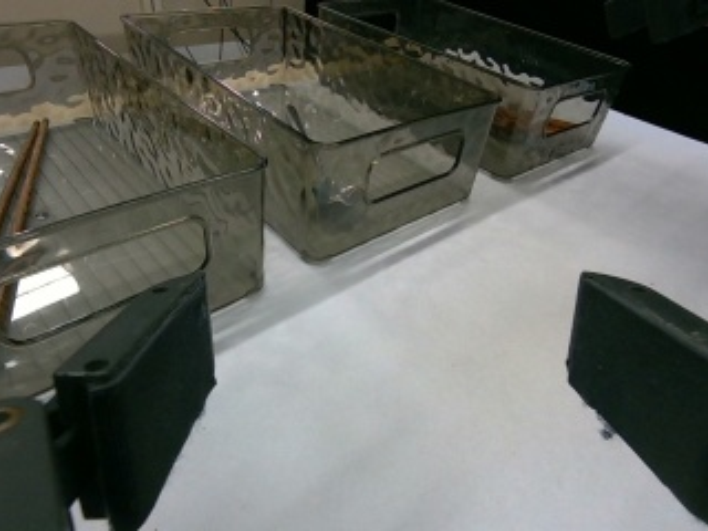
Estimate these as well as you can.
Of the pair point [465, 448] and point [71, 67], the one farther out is point [71, 67].
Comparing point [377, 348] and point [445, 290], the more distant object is point [445, 290].
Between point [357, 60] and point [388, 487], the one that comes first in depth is point [388, 487].
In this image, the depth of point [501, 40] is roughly 50.4 centimetres.
